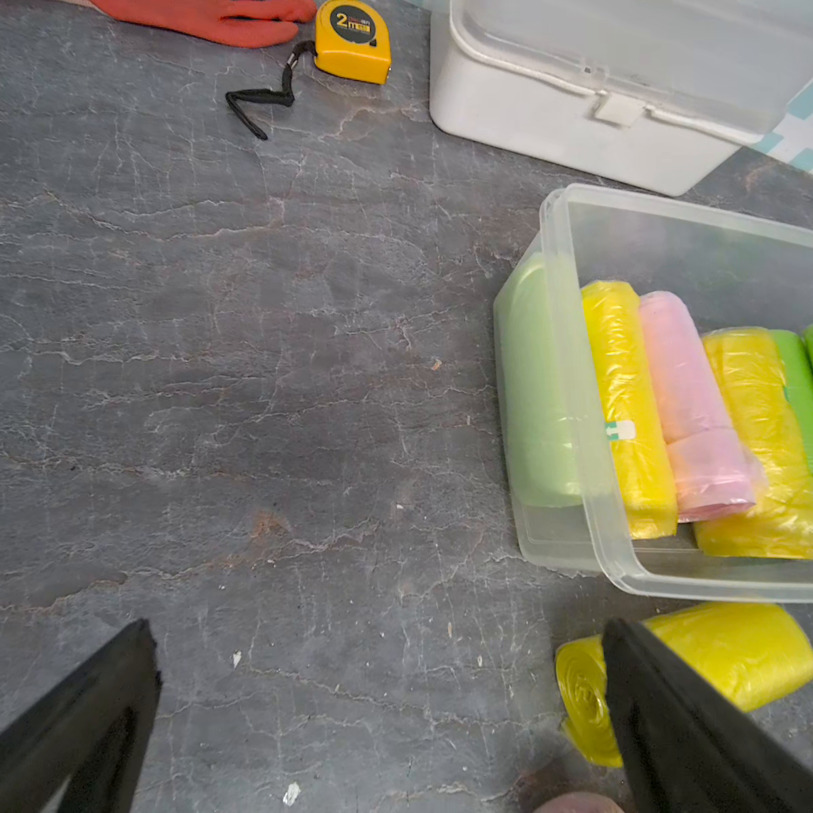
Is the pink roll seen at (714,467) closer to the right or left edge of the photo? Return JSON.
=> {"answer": "right"}
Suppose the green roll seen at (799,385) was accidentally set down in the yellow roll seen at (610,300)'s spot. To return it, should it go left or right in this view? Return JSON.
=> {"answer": "right"}
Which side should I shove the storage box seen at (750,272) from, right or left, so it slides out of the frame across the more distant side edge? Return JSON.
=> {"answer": "right"}
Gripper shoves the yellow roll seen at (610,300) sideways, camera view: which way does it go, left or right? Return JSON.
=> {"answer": "right"}
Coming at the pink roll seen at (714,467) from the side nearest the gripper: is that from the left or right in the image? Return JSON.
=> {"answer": "left"}
